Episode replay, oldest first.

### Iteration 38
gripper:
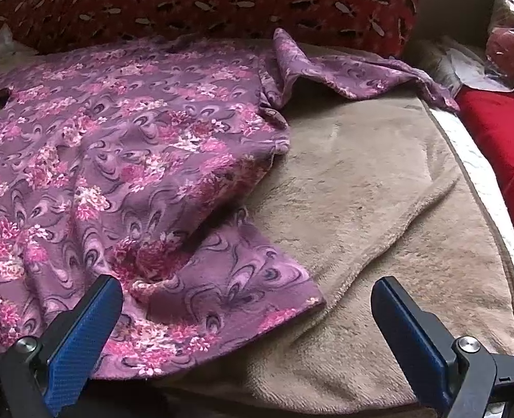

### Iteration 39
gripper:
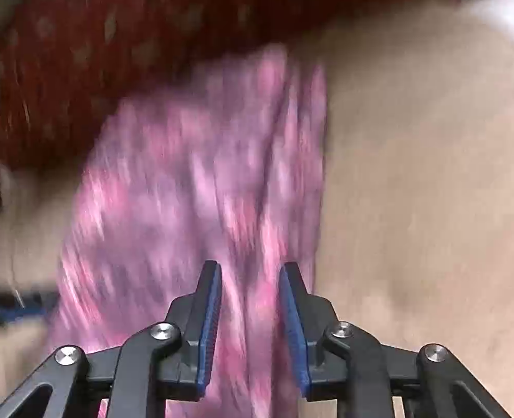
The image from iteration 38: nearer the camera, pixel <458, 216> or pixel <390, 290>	pixel <390, 290>
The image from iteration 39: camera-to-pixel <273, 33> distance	34 centimetres
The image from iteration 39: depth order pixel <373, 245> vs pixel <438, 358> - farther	pixel <373, 245>
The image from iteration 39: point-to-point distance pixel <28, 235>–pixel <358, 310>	51 centimetres
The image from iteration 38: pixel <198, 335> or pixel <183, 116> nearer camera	pixel <198, 335>
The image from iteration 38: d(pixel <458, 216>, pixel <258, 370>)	22 centimetres
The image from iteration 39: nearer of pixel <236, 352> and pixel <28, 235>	pixel <236, 352>
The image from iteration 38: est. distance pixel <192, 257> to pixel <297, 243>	8 centimetres
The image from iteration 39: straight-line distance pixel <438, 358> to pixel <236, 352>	9 centimetres
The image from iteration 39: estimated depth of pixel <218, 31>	35 centimetres
